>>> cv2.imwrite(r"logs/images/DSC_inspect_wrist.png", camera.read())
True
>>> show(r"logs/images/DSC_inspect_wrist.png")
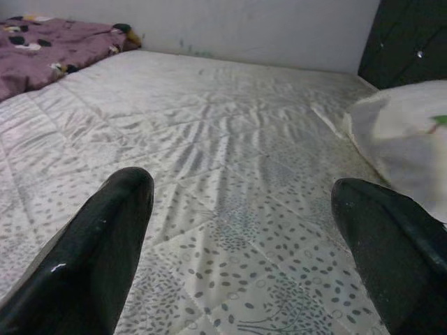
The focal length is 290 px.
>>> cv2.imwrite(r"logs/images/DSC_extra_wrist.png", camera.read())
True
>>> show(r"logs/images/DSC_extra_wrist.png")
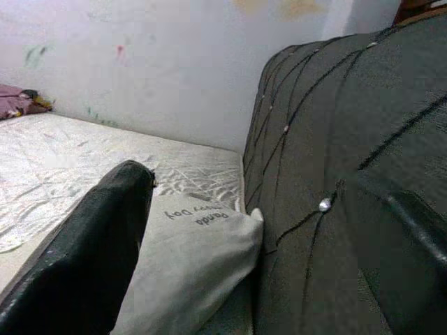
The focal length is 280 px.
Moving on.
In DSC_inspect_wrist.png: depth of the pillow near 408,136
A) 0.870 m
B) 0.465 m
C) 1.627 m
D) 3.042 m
B)
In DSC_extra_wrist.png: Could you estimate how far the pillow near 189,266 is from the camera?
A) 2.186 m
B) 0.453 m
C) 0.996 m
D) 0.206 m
B)
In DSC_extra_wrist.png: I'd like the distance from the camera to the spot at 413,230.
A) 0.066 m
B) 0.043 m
A)
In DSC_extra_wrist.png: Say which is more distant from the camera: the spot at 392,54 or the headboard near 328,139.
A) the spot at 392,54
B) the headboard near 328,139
B)
